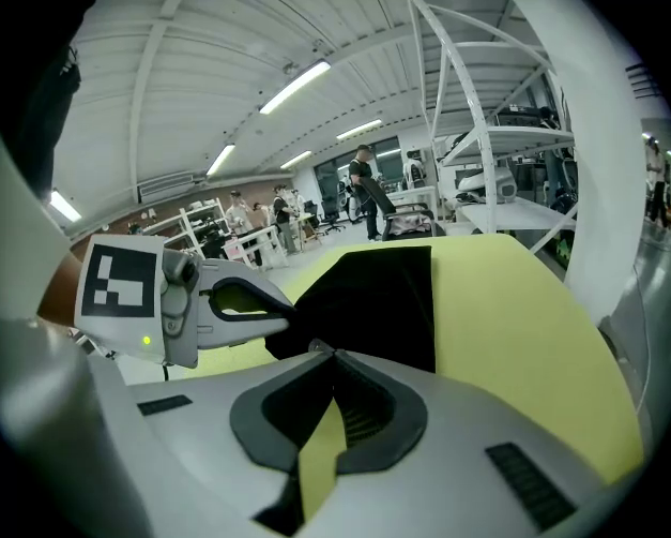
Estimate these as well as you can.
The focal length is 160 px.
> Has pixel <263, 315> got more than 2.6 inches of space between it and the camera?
Yes
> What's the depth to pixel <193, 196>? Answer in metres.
3.469 metres
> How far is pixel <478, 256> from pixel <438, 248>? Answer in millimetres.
111 millimetres
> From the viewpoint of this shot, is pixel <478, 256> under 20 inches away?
Yes
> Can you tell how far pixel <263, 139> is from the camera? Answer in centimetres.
319.4 centimetres
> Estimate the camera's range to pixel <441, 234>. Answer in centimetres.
111.6 centimetres
